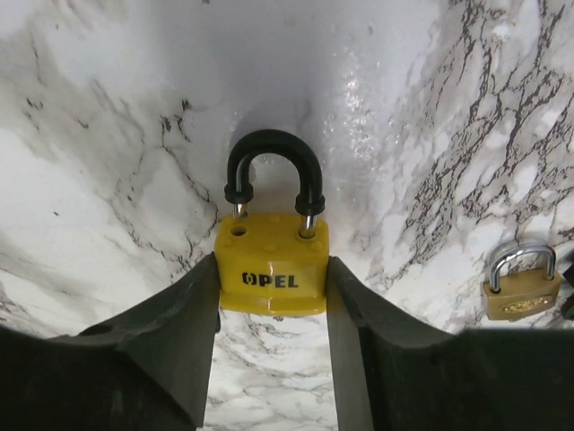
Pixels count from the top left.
Prompt: Would you say the spot at pixel (159, 414) is behind the spot at pixel (264, 60), depth-wise, from the camera's view? Yes or no?
Response: No

Prompt: Answer this for the image: the spot at pixel (361, 368) closer to the camera than the spot at pixel (121, 103)? Yes or no?
Response: Yes

Prompt: Compute the depth of the spot at pixel (89, 134) in camera coordinates. [m] No need to be exact. Leave out the unit.
Response: 0.12

Prompt: How far back from the lens is the spot at pixel (418, 137) (m)? No need to be exact. Leave out the unit.
Response: 0.12

Prompt: Please report the distance between the lens and the spot at pixel (508, 55). [m] No need to be exact. Leave out the unit.
Response: 0.10

Prompt: Based on this photo, what's the distance between the spot at pixel (89, 134) and the spot at pixel (418, 137) (m)? No need to be exact. Leave out the unit.
Response: 0.11

Prompt: How much is the distance from the spot at pixel (159, 414) to the spot at pixel (264, 60) (m)? No need to be exact. Leave out the unit.
Response: 0.09

